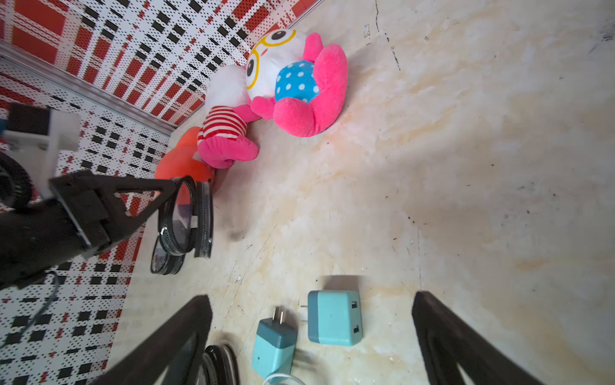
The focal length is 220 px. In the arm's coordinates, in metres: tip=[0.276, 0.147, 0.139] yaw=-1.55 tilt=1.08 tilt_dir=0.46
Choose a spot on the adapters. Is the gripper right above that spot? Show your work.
Adapters: at (274, 347)
Spot straight below the gripper: (403, 309)
Error right in the image ≈ -0.127 m
Error up in the image ≈ -0.035 m
Image right, in the arm's axes = (cos(yaw), sin(yaw)) = (cos(-1.55), sin(-1.55)) = (0.021, -1.000)
Image up, in the arm's axes = (-sin(yaw), cos(yaw)) = (1.000, 0.021)
Move = error right × image right + error up × image up = -0.127 × (0.021, -1.000) + (-0.035) × (1.000, 0.021) = (-0.038, 0.126) m
New position = tip + move = (0.276, 0.147) + (-0.038, 0.126) = (0.238, 0.273) m
Distance to move = √((-0.038)² + 0.126²) = 0.132 m
Lined up (within 0.02 m)? 0.132 ≥ 0.02, so no
